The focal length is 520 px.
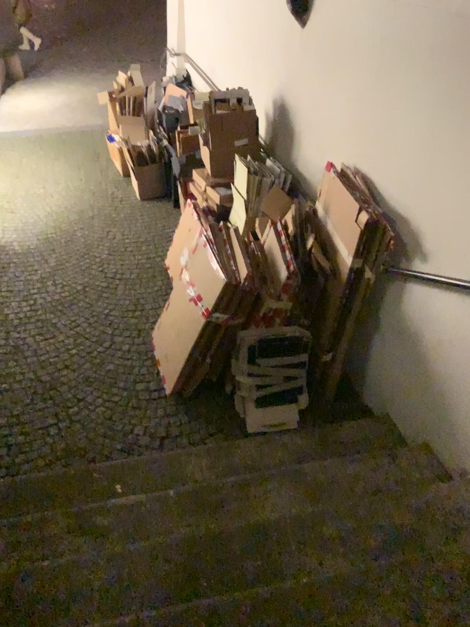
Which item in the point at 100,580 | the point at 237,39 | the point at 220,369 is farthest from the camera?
the point at 237,39

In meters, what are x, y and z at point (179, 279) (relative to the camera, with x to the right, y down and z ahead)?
(-0.37, -0.19, 3.49)

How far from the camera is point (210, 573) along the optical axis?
6.01ft

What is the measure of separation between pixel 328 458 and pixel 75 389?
160 centimetres

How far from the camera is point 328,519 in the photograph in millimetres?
2041

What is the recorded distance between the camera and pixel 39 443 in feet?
9.28

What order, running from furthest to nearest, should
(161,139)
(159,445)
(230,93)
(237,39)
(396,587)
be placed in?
(161,139), (237,39), (230,93), (159,445), (396,587)

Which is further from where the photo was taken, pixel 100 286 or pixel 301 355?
pixel 100 286

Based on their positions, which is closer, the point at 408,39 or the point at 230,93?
the point at 408,39

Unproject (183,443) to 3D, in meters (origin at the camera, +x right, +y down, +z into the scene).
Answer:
(-0.27, 0.74, 2.82)

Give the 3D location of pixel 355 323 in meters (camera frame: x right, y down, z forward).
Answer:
(0.66, 0.09, 2.84)

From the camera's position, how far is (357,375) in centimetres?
313

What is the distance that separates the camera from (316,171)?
3.19 meters

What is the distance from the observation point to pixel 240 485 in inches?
92.0

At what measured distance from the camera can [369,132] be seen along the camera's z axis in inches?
100

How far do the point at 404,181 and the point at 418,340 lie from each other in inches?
28.6

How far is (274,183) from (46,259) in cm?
220

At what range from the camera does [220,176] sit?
3791 mm

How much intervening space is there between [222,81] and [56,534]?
4175 millimetres

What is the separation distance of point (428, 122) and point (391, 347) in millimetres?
1111

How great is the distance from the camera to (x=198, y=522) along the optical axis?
6.90 ft

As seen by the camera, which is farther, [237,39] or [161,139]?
[161,139]

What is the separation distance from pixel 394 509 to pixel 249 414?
3.34ft
